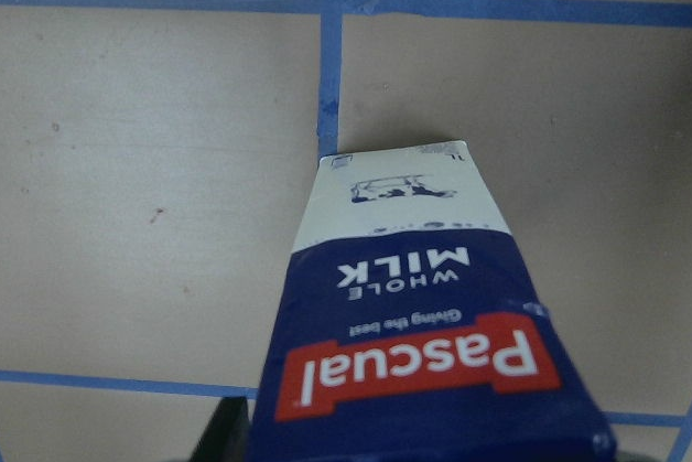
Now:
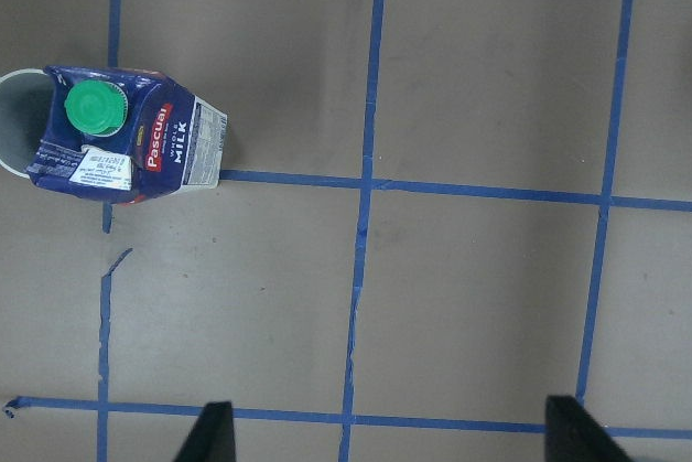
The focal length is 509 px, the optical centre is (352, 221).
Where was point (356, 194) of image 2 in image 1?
[314, 25]
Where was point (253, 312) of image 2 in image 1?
[154, 248]
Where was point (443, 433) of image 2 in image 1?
hidden
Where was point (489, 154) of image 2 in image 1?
out of view
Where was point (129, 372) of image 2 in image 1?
out of view
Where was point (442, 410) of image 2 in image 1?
hidden
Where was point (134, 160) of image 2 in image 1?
out of view
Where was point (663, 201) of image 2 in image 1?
out of view
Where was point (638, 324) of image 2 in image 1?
out of view
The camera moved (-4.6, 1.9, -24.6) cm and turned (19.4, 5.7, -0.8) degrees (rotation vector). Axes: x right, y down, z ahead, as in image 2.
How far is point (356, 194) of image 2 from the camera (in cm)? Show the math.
In image 1: (314, 25)
Lens distortion: small
Without the rotation = (314, 25) rotated by (-19.4, -5.7, 0.8) degrees = (268, 204)
Shift in x = 268 - 356 = -88 px
Pixels from centre = 268 - 352 = -84 px
Depth = (focal length × move right - pixels from centre × move ahead) / shift = (509 × (-4.6) - (-84) × (-24.6)) / (-88) = (-2341.4 - 2066.4) / (-88) = -4407.8 / (-88) = 50.1 cm
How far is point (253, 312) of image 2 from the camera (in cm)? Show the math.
In image 1: (154, 248)
Lens distortion: small
Without the rotation = (154, 248) rotated by (-19.4, -5.7, 0.8) degrees = (72, 434)
Shift in x = 72 - 253 = -181 px
Pixels from centre = 72 - 352 = -280 px
Depth = (focal length × move right - pixels from centre × move ahead) / shift = (509 × (-4.6) - (-280) × (-24.6)) / (-181) = (-2341.4 - 6888) / (-181) = -9229.4 / (-181) = 51.0 cm
